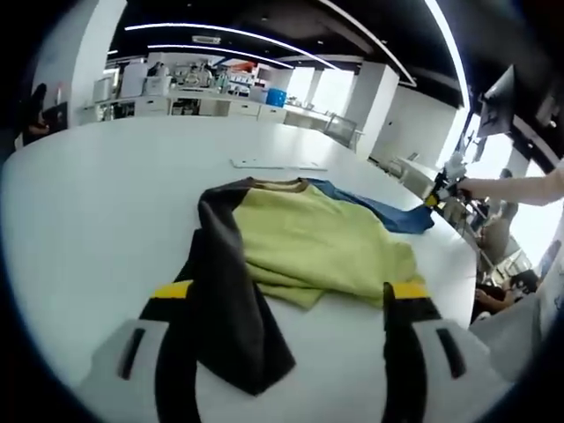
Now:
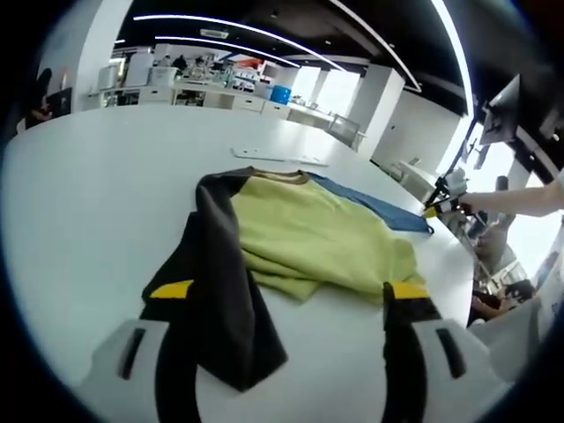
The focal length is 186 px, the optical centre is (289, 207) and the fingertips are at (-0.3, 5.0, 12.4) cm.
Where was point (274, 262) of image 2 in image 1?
[278, 273]
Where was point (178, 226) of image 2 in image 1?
[184, 245]
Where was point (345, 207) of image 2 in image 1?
[344, 212]
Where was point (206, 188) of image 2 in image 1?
[208, 203]
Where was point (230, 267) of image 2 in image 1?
[237, 282]
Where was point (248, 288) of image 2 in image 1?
[255, 299]
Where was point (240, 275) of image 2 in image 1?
[246, 287]
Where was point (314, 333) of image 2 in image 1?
[319, 338]
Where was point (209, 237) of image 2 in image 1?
[214, 253]
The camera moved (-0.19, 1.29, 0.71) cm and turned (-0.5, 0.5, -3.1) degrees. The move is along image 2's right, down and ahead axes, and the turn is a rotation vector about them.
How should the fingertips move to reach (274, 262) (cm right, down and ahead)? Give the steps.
In image 1: (278, 273)
Lens distortion: small
Without the rotation = (278, 273) rotated by (0.5, -0.5, 3.1) degrees = (273, 270)
Disparity in y = 270 - 262 = 8 px, too small to triangulate
Estimated depth ≈ 19.1 cm
Right of the camera ≈ -1.6 cm
Down from the camera ≈ 5.8 cm
From the fingertips = (right, down, depth) - fingertips = (-1.6, 5.8, 19.1) - (-0.3, 5.0, 12.4) = (-1.3, 0.8, 6.7) cm
Is that point where the fingertips would close? no
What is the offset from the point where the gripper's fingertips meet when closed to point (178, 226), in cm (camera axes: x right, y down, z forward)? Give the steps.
In image 1: (184, 245)
Lens distortion: too large to triangulate
Estimated depth ≈ 19.4 cm
Right of the camera ≈ -13.3 cm
Down from the camera ≈ 2.4 cm
From the fingertips = (right, down, depth) - fingertips = (-13.3, 2.4, 19.4) - (-0.3, 5.0, 12.4) = (-13.0, -2.6, 7.0) cm
Is that point where the fingertips would close? no
